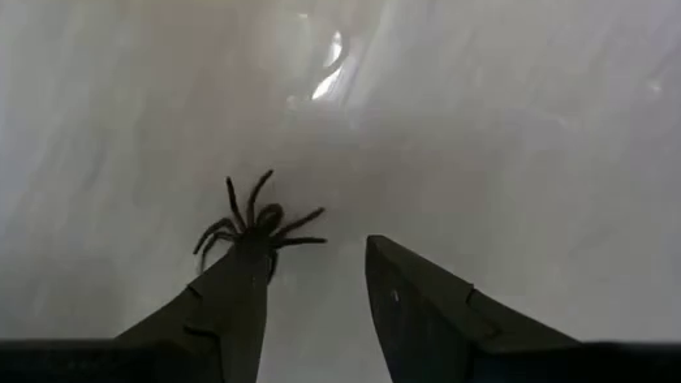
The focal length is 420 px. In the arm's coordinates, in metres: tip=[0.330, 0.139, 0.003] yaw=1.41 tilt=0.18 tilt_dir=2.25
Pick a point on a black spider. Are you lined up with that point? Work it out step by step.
Black spider: pixel (259, 227)
Where the gripper would land: (312, 241)
Offset right in the image ≈ -0.015 m
Offset up in the image ≈ 0.006 m
Image right, in the arm's axes = (cos(yaw), sin(yaw)) = (cos(1.41), sin(1.41)) = (0.160, 0.987)
Image up, in the arm's axes = (-sin(yaw), cos(yaw)) = (-0.987, 0.160)
Move = offset right × image right + offset up × image up = -0.015 × (0.160, 0.987) + 0.006 × (-0.987, 0.160) = (-0.008, -0.014) m
New position = tip + move = (0.330, 0.139) + (-0.008, -0.014) = (0.322, 0.125) m
Distance to move = √((-0.008)² + (-0.014)²) = 0.016 m
Lined up (within 0.02 m)? 0.016 < 0.02, so yes
